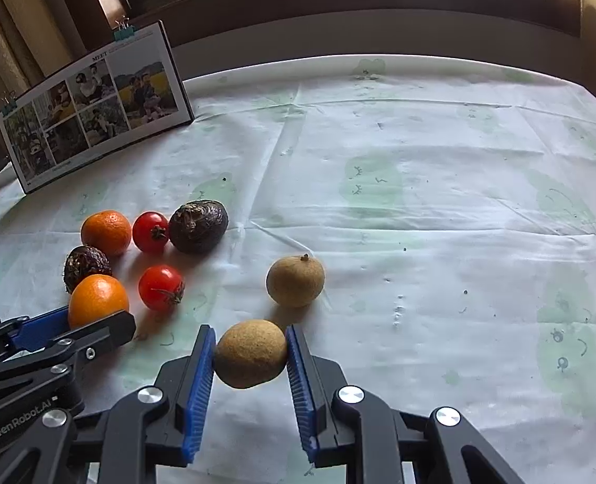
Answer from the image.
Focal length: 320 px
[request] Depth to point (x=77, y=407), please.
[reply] Around 8.3 cm.
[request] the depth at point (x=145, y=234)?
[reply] Around 19.6 cm.
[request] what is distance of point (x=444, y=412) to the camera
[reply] Around 6.9 cm.
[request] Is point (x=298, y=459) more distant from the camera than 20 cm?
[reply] No.
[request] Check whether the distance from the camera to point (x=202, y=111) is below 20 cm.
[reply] No.
